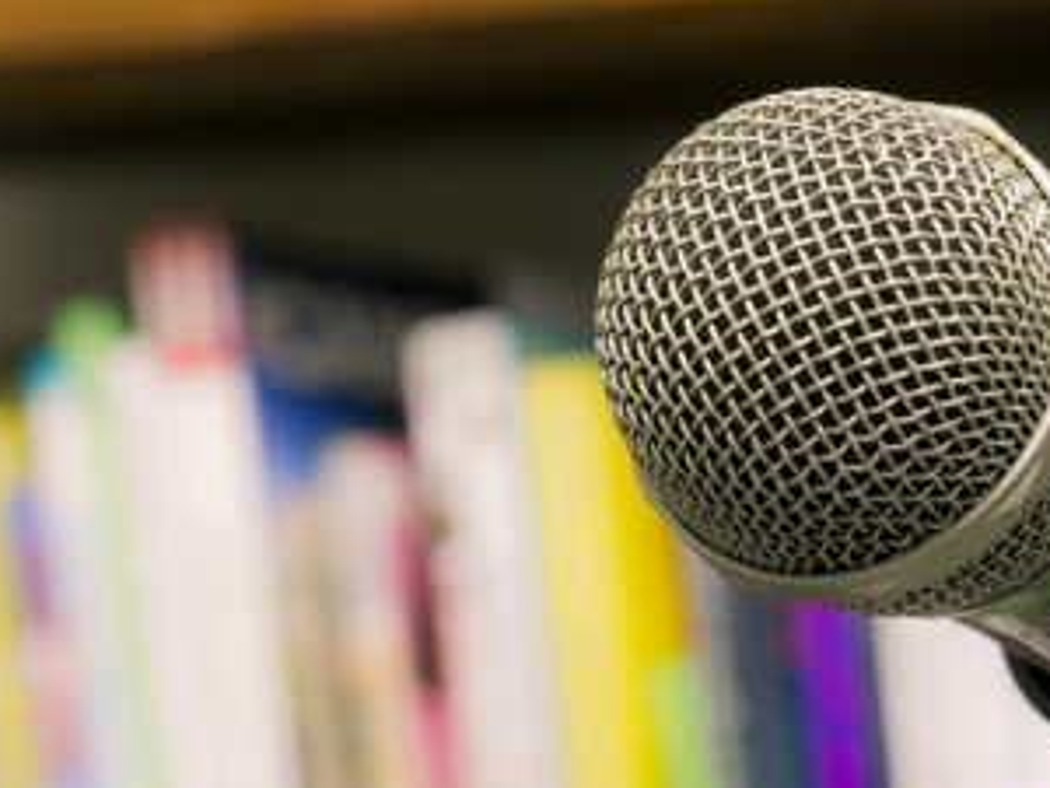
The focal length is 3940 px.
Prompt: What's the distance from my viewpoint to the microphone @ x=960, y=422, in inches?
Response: 15.2

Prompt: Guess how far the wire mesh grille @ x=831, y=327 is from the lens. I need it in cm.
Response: 38.7

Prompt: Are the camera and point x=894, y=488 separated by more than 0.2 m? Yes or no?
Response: yes

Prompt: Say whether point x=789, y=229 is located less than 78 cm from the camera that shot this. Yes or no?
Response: yes

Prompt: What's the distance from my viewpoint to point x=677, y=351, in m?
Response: 0.392

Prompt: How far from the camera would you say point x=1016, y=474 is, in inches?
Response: 15.3

